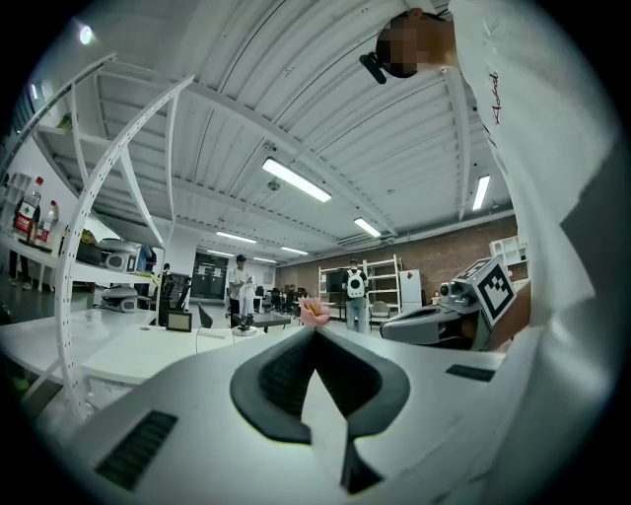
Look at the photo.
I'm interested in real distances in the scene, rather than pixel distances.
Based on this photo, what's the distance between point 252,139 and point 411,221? Approximately 419.9 centimetres.
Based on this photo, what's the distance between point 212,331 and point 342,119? Approximately 221.9 centimetres.
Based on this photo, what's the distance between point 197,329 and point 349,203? Approximately 319.5 centimetres.
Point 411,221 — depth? 373.1 centimetres.
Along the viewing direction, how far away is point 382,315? Point 382,315 sits about 336.3 centimetres away.
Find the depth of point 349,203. I'd estimate 311.5 centimetres.
